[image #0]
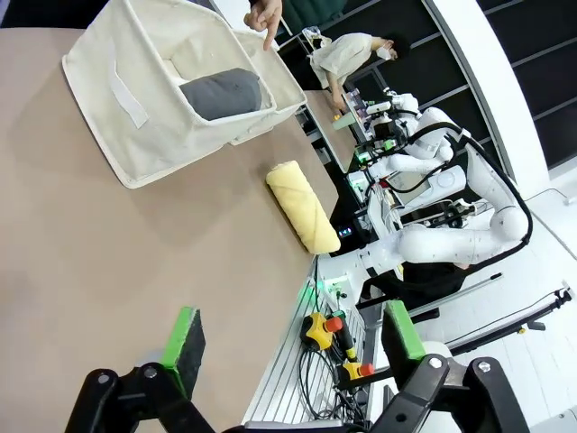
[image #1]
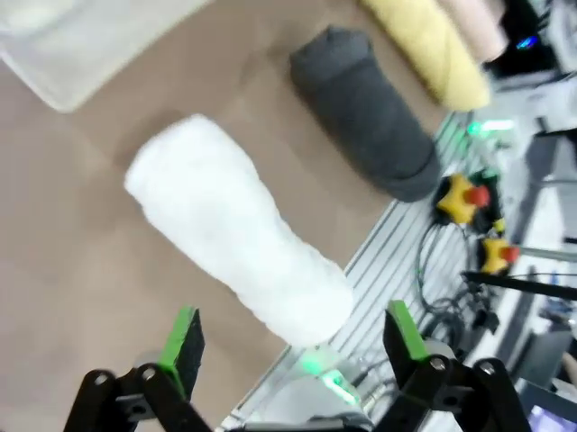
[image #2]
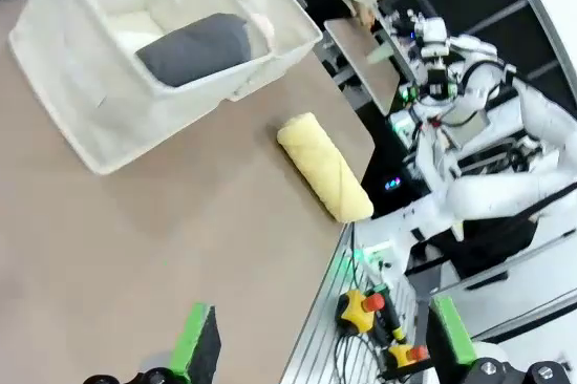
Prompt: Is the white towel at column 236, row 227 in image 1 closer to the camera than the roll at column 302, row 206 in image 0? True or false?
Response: True.

